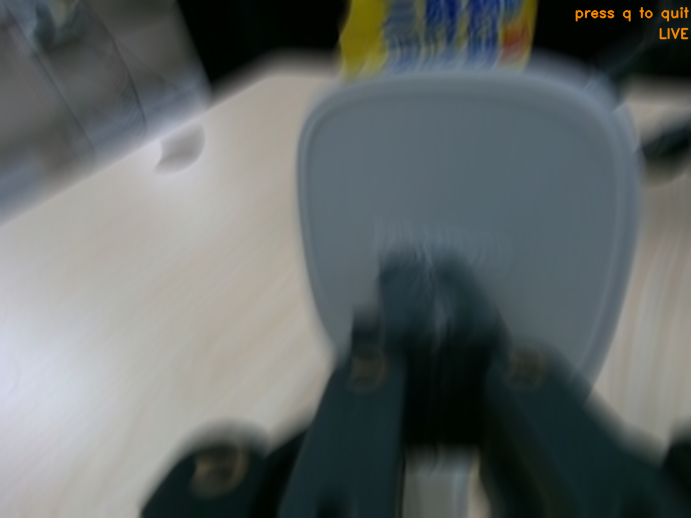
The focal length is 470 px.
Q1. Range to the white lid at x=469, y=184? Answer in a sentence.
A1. Along the camera's viewing axis, the white lid at x=469, y=184 is 10.0 centimeters out.

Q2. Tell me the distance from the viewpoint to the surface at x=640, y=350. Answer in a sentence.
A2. The surface at x=640, y=350 lies at roughly 23.3 centimeters from the camera.

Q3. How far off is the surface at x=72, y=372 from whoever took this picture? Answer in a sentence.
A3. The surface at x=72, y=372 sits 29.7 centimeters from the camera.

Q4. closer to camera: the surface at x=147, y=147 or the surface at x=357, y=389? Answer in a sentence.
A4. Looking at the surface at x=147, y=147 and the surface at x=357, y=389, what sits nearer the lens is the surface at x=357, y=389.

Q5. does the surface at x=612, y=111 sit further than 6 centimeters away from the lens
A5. yes

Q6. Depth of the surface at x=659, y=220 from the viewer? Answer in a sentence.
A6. The distance between the lens and the surface at x=659, y=220 is 30.2 centimeters.

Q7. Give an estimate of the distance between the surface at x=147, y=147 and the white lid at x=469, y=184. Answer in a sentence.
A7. The distance of the surface at x=147, y=147 from the white lid at x=469, y=184 is about 51.5 centimeters.

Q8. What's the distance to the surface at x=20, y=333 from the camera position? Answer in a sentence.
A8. The estimated depth of the surface at x=20, y=333 from the camera is 33.4 centimeters.

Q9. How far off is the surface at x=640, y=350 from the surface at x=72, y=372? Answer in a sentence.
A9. The segment joining the surface at x=72, y=372 and the surface at x=640, y=350 has a length of 32.7 centimeters.

